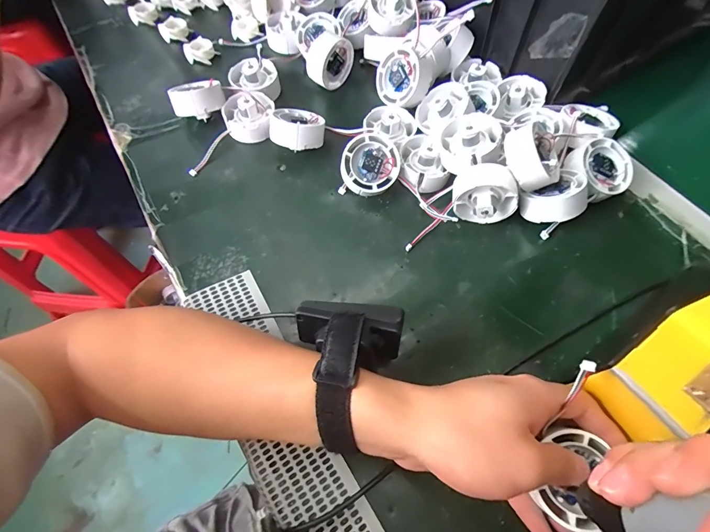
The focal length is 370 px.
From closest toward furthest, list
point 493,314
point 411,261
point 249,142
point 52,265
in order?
point 493,314 → point 411,261 → point 249,142 → point 52,265

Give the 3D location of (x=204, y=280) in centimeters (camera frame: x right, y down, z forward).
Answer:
(-13.1, 1.3, 32.5)

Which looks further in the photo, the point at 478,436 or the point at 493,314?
the point at 493,314

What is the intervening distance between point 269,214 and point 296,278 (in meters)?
0.073

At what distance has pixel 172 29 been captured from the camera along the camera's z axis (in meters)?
0.484

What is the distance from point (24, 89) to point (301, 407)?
796 mm

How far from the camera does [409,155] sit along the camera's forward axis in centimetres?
37.2

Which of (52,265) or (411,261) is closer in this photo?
(411,261)

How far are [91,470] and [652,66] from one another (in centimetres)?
137.4

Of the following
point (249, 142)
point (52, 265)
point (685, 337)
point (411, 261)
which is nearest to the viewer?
point (685, 337)

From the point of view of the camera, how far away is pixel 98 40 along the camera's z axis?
51.5cm

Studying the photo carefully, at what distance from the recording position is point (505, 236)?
1.124ft

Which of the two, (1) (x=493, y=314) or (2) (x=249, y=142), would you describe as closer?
(1) (x=493, y=314)

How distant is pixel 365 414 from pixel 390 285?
0.438ft

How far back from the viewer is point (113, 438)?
0.980m

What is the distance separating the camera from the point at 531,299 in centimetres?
30.4

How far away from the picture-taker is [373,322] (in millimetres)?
235

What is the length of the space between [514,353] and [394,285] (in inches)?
4.25

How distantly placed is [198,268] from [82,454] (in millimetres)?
968

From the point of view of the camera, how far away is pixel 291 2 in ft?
1.582

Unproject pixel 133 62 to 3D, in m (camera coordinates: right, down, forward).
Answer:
(-0.302, -0.278, 0.506)

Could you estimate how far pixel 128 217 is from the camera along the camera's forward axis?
0.766 metres

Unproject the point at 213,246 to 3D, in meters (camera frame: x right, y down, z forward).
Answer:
(-0.130, -0.018, 0.342)
